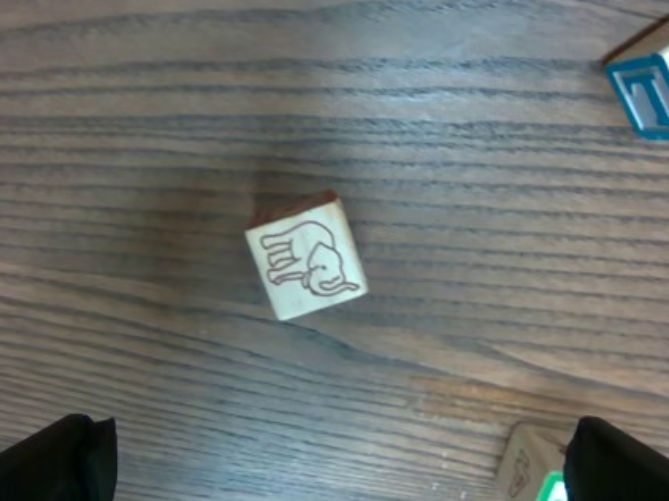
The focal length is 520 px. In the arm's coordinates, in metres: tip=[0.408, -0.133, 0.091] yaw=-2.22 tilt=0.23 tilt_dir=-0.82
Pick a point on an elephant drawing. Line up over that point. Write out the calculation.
Elephant drawing: at (305, 257)
Where the gripper would land: (309, 297)
Offset right in the image ≈ -0.001 m
Offset up in the image ≈ 0.022 m
Image right, in the arm's axes = (cos(yaw), sin(yaw)) = (cos(-2.22), sin(-2.22)) = (-0.605, -0.797)
Image up, in the arm's axes = (-sin(yaw), cos(yaw)) = (0.797, -0.605)
Move = offset right × image right + offset up × image up = -0.001 × (-0.605, -0.797) + 0.022 × (0.797, -0.605) = (0.018, -0.013) m
Goal = tip + move = (0.408, -0.133) + (0.018, -0.013) = (0.426, -0.146) m
Distance to move = √(0.018² + (-0.013)²) = 0.022 m
Lined up to begin with (within 0.02 m)? 0.022 ≥ 0.02, so no
